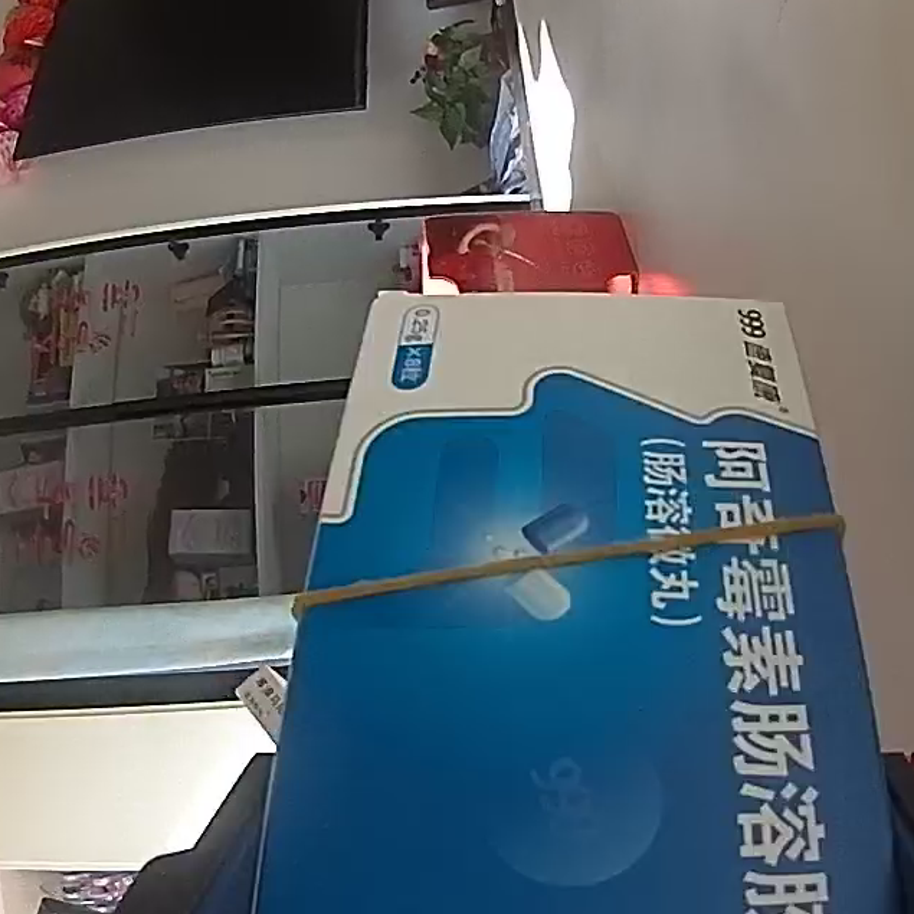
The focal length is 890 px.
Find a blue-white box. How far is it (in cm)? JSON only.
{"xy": [577, 835], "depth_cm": 9.9}
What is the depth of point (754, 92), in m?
0.226
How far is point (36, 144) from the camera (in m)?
1.998
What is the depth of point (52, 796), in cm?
117.8
